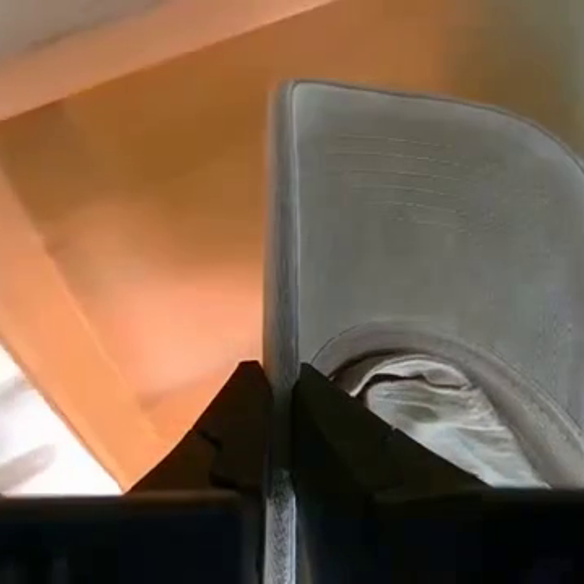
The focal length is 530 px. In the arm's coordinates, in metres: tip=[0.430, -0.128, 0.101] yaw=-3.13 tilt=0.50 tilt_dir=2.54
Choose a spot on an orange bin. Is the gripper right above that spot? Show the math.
Orange bin: pixel (109, 211)
Going straight down, the gripper lands at: (140, 182)
Offset right in the image ~ -0.012 m
Offset up in the image ~ -0.009 m
Image right, in the arm's axes = (cos(yaw), sin(yaw)) = (cos(-3.13), sin(-3.13)) = (-1.000, -0.012)
Image up, in the arm's axes = (-sin(yaw), cos(yaw)) = (0.012, -1.000)
Move = offset right * image right + offset up * image up = -0.012 * (-1.000, -0.012) + (-0.009) * (0.012, -1.000) = (0.012, 0.009) m
Goal = tip + move = (0.430, -0.128) + (0.012, 0.009) = (0.442, -0.119) m
Distance to move = sqrt(0.012**2 + 0.009**2) = 0.015 m
Lined up (within 0.02 m)? 0.015 < 0.02, so yes
